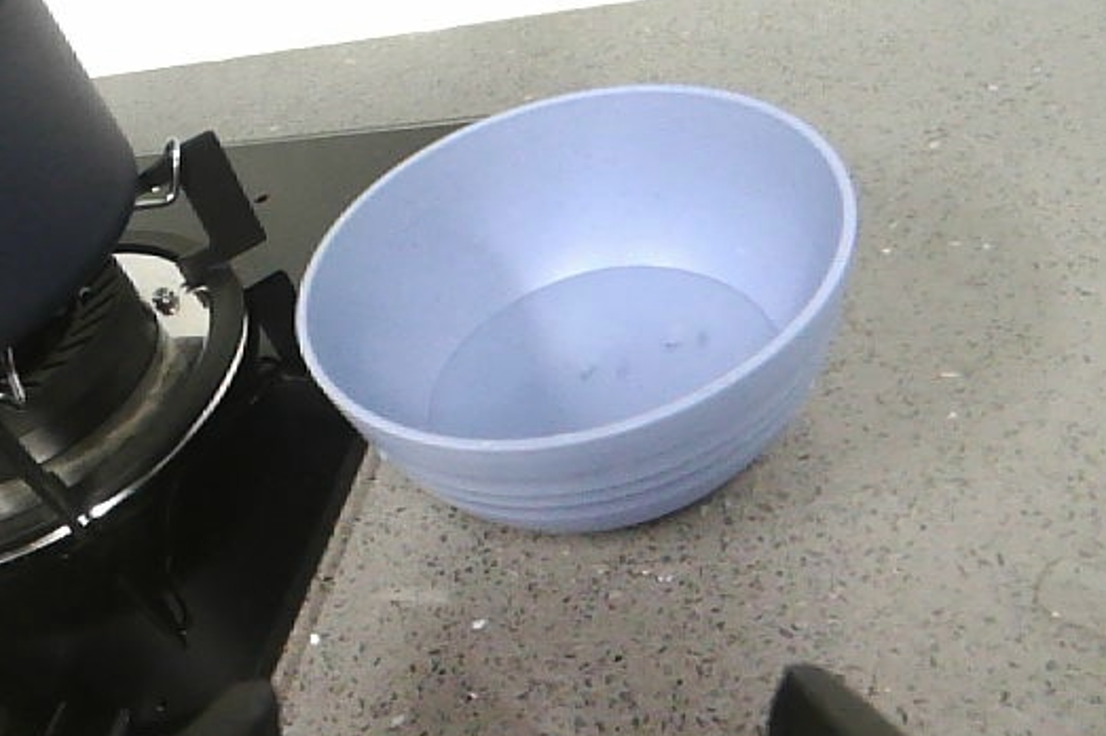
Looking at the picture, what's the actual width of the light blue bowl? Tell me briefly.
0.141 m or so.
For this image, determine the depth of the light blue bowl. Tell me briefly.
Depth: 0.347 m.
